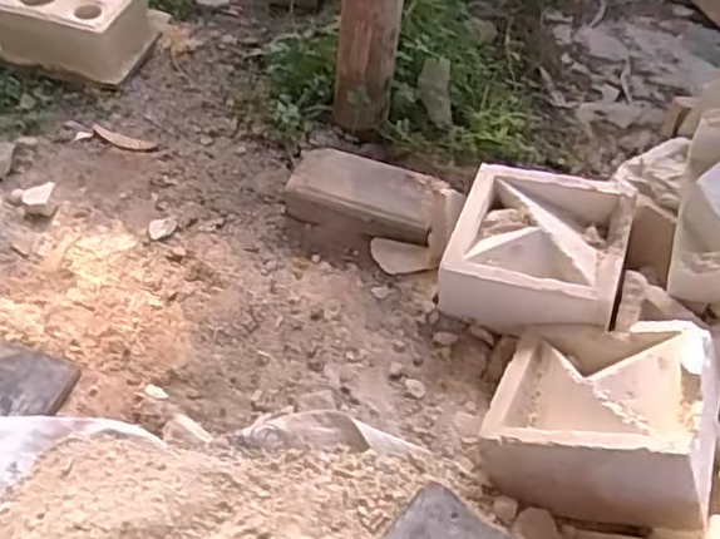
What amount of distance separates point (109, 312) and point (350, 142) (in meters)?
0.453

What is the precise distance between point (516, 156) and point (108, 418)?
25.77 inches

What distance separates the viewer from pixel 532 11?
1501mm

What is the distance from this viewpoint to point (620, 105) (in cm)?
133.1

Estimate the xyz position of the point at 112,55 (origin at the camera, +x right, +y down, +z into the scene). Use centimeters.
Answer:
(-42.7, -36.8, 130.4)

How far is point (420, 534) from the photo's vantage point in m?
0.683

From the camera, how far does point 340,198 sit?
3.375 feet

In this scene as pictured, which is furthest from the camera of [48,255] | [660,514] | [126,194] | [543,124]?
[543,124]

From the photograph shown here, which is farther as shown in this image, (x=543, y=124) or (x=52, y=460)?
(x=543, y=124)

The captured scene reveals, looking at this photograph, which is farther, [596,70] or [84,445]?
[596,70]

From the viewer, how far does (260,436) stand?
2.577 ft

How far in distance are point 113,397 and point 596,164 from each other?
31.39 inches

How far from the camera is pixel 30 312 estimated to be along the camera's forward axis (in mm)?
934

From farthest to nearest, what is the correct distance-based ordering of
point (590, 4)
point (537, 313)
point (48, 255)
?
point (590, 4) → point (48, 255) → point (537, 313)

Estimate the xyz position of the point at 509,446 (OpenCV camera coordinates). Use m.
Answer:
(0.146, 0.173, 0.739)

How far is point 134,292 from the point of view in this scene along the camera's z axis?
0.963m

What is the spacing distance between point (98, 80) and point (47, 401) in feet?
2.184

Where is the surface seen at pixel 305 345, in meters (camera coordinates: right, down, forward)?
(-0.066, 0.091, 0.912)

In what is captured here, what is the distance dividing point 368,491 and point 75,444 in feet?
1.038

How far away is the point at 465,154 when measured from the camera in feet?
3.772

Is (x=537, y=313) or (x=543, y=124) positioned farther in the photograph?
(x=543, y=124)

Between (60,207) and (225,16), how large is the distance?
0.622 meters

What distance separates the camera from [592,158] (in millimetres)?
1208
